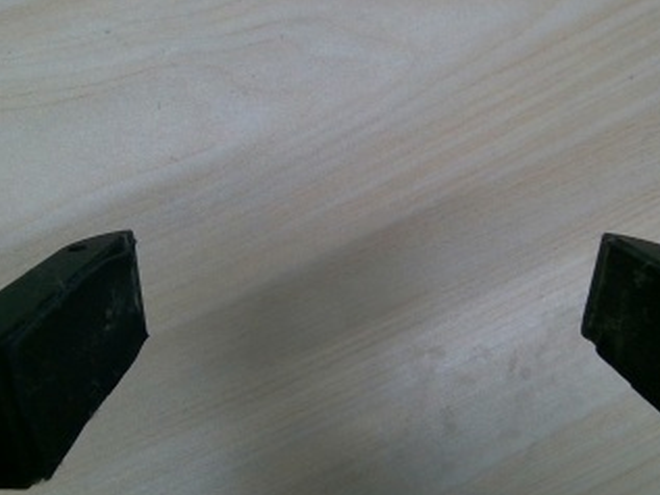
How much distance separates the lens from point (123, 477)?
0.431 ft

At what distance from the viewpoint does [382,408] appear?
0.14m

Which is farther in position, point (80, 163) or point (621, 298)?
point (80, 163)

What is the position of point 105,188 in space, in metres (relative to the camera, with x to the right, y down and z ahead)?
(-0.068, -0.018, 0.136)

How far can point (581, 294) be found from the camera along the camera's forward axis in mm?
151

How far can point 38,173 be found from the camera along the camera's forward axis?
13.5cm

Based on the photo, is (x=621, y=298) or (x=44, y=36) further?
(x=44, y=36)

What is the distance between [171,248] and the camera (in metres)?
0.14

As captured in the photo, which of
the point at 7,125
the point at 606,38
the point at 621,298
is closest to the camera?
the point at 621,298

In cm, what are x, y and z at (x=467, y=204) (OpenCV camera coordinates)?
(4.5, -1.4, 14.8)

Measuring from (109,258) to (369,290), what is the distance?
0.268 ft

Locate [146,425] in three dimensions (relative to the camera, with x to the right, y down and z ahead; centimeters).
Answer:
(-5.4, 5.3, 13.3)

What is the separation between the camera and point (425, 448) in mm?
141

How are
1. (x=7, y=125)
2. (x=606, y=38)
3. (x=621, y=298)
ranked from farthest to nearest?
(x=606, y=38), (x=7, y=125), (x=621, y=298)

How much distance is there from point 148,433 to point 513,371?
115mm

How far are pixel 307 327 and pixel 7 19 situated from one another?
0.13 m

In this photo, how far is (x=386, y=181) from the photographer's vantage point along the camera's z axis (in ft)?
0.48

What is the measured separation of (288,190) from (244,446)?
7.9 cm

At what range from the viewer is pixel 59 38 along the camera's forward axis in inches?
5.43

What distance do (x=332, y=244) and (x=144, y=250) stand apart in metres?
0.06

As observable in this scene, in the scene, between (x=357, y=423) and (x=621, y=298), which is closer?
(x=621, y=298)

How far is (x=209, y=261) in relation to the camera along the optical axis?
0.14 metres

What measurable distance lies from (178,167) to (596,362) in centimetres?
15.0
